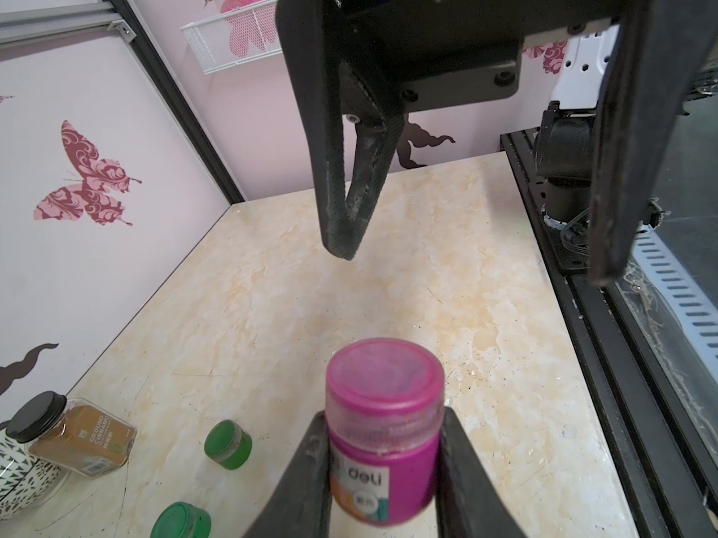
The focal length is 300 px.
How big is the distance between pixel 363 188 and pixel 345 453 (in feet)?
0.29

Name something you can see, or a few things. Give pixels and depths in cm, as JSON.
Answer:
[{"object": "magenta lid", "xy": [384, 377], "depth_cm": 8.2}]

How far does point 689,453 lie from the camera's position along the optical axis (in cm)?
21.7

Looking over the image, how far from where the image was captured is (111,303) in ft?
1.97

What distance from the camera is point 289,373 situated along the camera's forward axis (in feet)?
1.27

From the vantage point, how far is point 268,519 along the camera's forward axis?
2.46 inches

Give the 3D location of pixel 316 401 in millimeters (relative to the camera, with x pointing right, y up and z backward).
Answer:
(-46, -140, -350)

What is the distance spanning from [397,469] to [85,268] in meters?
0.70

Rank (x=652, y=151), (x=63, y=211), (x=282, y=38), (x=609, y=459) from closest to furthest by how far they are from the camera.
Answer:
(x=652, y=151) < (x=282, y=38) < (x=609, y=459) < (x=63, y=211)

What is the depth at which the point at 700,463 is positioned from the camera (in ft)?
0.69

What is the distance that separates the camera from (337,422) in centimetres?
8.1

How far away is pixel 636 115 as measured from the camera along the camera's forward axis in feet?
0.20

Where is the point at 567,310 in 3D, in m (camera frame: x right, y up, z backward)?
(0.236, -0.043, -0.325)

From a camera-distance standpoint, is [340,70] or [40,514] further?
[40,514]

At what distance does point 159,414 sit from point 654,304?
1.941ft

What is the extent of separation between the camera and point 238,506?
301 mm

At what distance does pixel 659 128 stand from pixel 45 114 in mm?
789

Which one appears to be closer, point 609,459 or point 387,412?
point 387,412
